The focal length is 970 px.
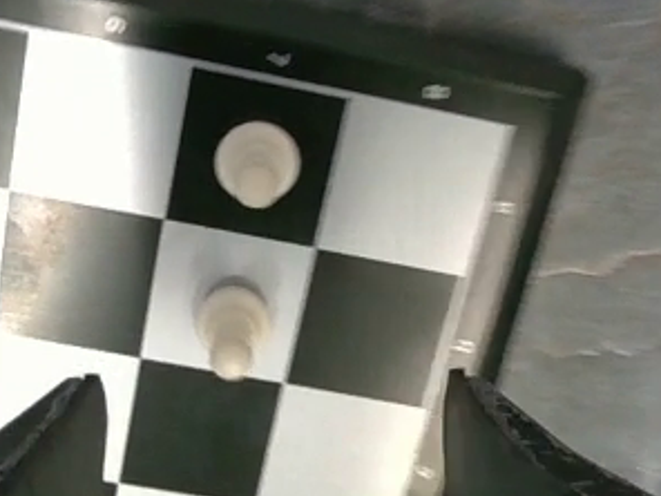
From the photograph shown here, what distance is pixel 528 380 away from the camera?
233 mm

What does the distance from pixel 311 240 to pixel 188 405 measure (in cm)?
4.6

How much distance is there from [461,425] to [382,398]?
7.1 centimetres

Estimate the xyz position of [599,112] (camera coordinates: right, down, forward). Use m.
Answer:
(0.058, -0.029, 0.213)

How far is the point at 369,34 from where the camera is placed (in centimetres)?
19.0

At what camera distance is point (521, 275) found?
206mm

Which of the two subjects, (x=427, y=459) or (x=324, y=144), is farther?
(x=427, y=459)

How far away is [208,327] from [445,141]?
62 mm

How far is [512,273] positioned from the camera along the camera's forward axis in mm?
206

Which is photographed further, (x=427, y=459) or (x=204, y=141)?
(x=427, y=459)

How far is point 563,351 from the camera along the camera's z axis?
0.757 ft

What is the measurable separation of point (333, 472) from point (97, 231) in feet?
0.250

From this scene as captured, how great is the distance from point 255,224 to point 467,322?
0.050 meters

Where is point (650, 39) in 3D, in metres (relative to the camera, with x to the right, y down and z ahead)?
(0.068, -0.044, 0.209)

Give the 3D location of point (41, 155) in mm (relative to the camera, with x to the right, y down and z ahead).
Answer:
(-58, -18, 190)

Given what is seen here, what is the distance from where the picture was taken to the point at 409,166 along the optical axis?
0.646 feet

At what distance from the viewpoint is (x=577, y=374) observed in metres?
0.233

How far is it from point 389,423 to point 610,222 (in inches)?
2.66

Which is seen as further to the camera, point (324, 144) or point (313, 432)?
point (313, 432)

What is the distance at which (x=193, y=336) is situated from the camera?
205mm

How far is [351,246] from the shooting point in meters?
0.201
